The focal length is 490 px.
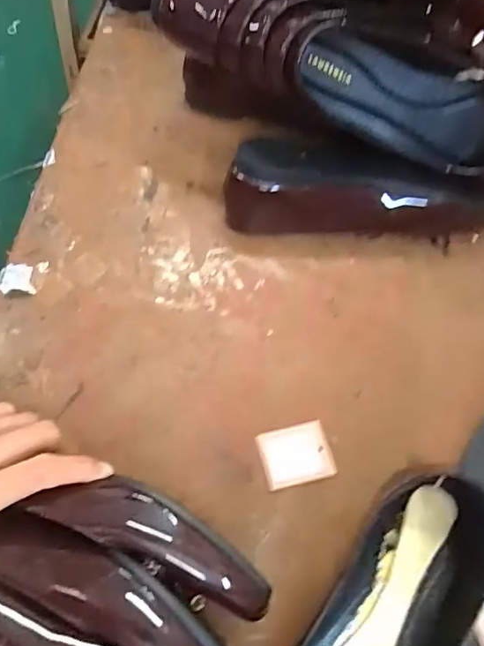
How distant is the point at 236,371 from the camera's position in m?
0.402

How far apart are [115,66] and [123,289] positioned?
0.829ft

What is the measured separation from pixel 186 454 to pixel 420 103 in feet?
1.092

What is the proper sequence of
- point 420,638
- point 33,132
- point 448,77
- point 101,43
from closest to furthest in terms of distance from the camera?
point 420,638 → point 448,77 → point 101,43 → point 33,132

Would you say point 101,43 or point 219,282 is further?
point 101,43

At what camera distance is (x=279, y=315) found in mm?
422

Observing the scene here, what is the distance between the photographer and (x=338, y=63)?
1.237ft

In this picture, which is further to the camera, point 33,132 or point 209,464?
point 33,132

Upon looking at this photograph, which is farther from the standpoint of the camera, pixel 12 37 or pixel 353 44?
pixel 12 37

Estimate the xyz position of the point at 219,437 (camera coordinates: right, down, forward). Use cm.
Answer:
(-2.0, 8.6, 38.3)

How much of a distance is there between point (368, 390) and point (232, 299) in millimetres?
131

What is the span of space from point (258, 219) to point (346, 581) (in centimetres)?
27.6

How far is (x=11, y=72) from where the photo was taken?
1.478 m

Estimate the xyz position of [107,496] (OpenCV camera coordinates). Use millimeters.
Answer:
(-80, 100, 286)

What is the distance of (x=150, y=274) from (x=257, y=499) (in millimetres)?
197

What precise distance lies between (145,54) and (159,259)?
0.810 ft

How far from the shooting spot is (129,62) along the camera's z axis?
1.618 feet

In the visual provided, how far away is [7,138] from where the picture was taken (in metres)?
1.635

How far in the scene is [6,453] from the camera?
26.4 cm

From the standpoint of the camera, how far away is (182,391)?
39.1 centimetres

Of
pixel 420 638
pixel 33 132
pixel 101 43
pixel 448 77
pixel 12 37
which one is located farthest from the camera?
pixel 33 132

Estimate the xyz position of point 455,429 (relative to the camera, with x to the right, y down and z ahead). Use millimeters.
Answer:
(159, 79, 410)

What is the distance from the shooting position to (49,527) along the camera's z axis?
0.270 m
